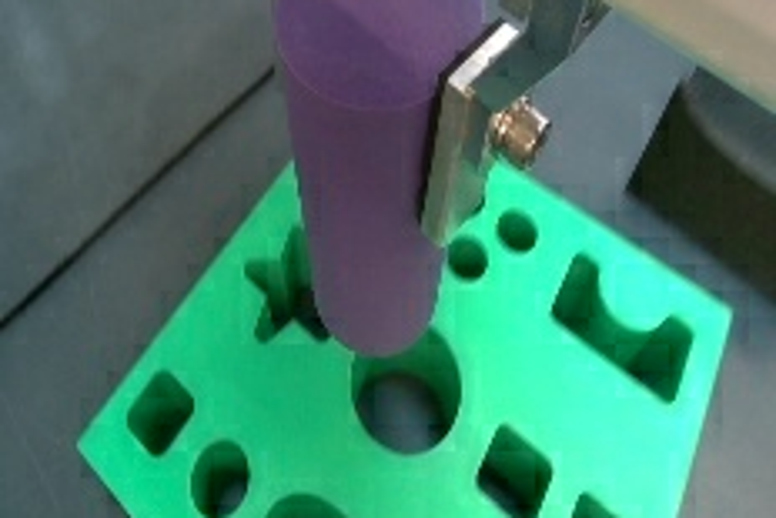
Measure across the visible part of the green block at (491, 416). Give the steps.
Physical span ~ 28.2 cm
Opposite edges: (98, 416), (704, 416)
Apparent span = 704 - 98 = 606 px
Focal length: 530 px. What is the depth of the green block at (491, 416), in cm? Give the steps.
Distance from the camera = focal length * physical span / apparent span = 530 * 28.2 / 606 = 24.7 cm
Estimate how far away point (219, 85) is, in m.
0.392
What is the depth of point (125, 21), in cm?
35.4
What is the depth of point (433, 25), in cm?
12.0
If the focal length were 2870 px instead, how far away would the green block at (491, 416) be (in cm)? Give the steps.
Distance from the camera = focal length * physical span / apparent span = 2870 * 28.2 / 606 = 133.6 cm
